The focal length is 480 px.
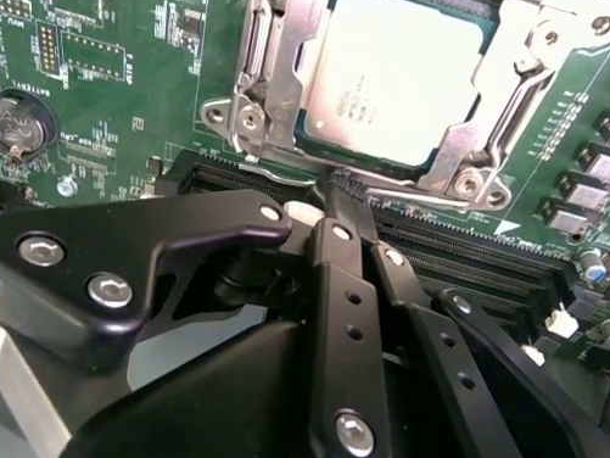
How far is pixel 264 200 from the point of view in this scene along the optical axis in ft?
0.39

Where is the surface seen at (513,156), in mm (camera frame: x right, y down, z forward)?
(63, -22, 147)

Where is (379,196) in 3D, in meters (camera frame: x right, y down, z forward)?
(0.025, -0.011, 0.162)

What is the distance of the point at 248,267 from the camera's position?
4.40 inches

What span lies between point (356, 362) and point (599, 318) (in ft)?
0.49

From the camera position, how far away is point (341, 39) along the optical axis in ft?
0.41

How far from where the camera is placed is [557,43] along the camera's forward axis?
0.394 feet

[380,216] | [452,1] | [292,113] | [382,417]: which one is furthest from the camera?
[380,216]

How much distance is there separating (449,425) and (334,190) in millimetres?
82

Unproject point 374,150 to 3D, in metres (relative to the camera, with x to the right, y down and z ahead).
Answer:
(0.021, -0.023, 0.144)

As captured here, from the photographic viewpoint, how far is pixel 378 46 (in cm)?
12.5

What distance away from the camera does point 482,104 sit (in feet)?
0.43

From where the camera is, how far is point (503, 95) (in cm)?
13.0

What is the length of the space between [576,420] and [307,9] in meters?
0.11

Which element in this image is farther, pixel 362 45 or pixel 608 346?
pixel 608 346

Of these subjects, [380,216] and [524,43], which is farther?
[380,216]

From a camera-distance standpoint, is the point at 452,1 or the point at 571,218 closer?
the point at 452,1

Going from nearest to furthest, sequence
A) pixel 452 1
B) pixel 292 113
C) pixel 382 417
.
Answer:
1. pixel 382 417
2. pixel 452 1
3. pixel 292 113

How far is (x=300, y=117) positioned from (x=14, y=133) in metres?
0.10

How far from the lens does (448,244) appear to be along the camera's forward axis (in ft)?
0.55

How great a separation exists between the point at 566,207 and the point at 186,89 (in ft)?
0.41

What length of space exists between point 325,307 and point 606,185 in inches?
4.32

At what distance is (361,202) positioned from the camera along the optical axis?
148 millimetres
